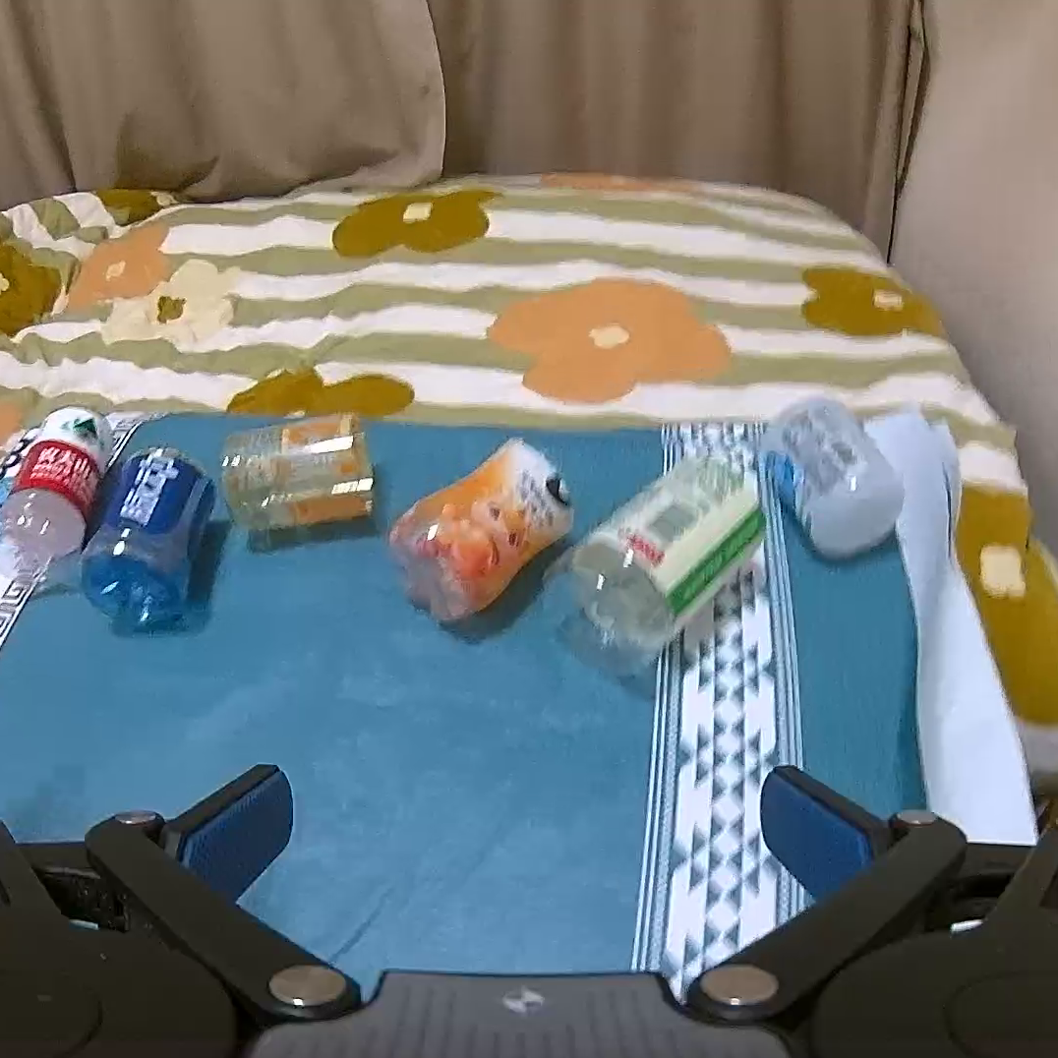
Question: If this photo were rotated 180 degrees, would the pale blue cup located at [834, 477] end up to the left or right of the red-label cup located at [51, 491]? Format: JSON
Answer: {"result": "left"}

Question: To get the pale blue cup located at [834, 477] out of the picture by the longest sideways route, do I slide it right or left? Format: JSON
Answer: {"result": "left"}

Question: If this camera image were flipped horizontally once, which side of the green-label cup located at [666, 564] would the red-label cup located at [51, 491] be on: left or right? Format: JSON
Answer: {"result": "right"}

